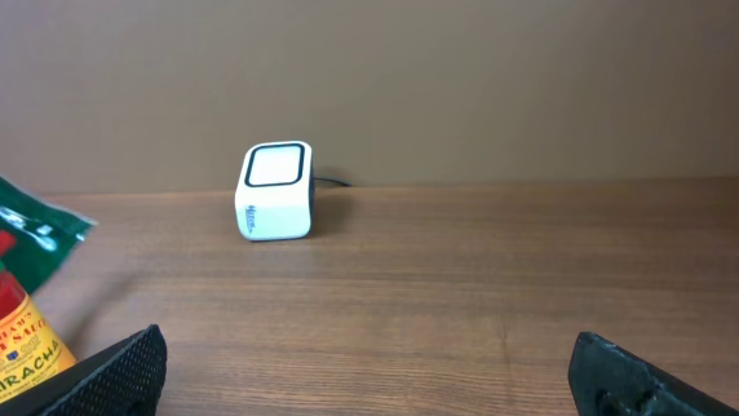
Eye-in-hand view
Of point (186, 238) and point (507, 346), the camera is farther from point (186, 238).
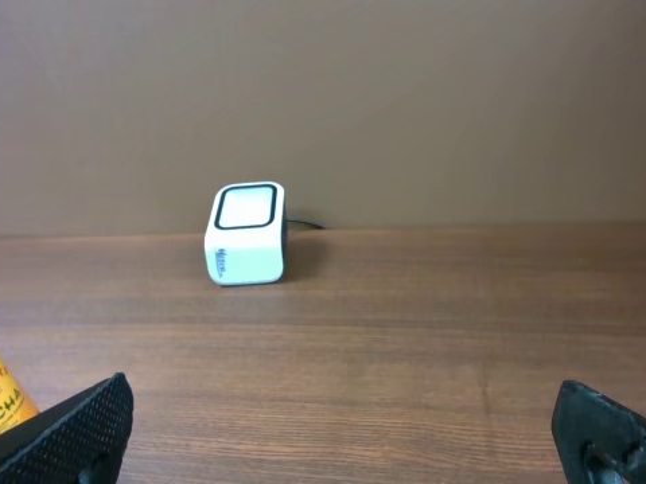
Of point (529, 124) and point (201, 160), the camera is farther from point (201, 160).
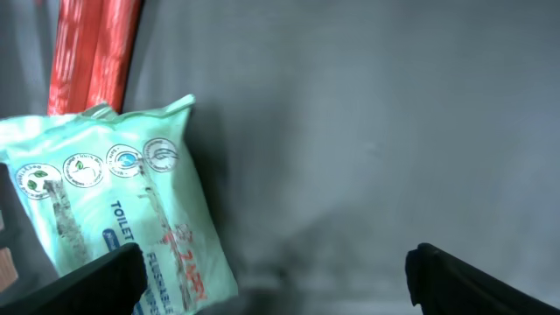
Of point (467, 126) and point (171, 112), the camera is farther from point (467, 126).
